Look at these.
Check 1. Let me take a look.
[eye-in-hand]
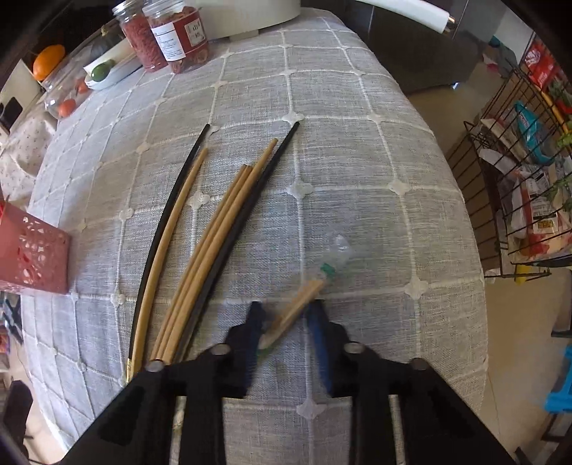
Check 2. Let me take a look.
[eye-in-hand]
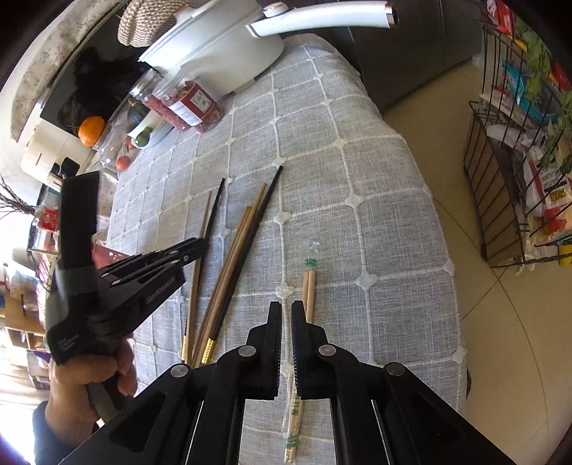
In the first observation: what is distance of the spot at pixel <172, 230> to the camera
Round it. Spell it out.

five inches

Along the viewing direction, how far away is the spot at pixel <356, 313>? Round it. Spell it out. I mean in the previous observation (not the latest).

five inches

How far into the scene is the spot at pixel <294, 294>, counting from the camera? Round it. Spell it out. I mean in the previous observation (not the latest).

five inches

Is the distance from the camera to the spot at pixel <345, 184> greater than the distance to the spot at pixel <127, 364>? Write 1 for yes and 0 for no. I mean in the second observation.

1

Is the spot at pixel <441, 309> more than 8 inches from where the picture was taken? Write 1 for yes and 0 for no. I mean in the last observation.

0

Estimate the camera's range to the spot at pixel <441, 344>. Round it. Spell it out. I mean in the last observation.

five inches

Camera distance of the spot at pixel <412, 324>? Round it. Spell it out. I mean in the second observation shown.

five inches

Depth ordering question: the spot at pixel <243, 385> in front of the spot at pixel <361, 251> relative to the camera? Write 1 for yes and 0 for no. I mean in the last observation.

1

